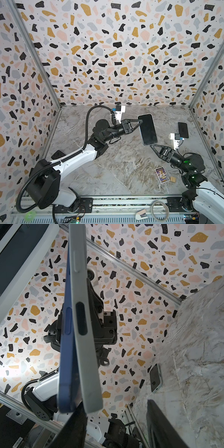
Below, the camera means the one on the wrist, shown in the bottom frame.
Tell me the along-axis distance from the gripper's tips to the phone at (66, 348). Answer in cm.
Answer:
0.6 centimetres
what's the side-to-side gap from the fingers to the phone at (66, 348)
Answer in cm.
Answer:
3.1 centimetres to the left
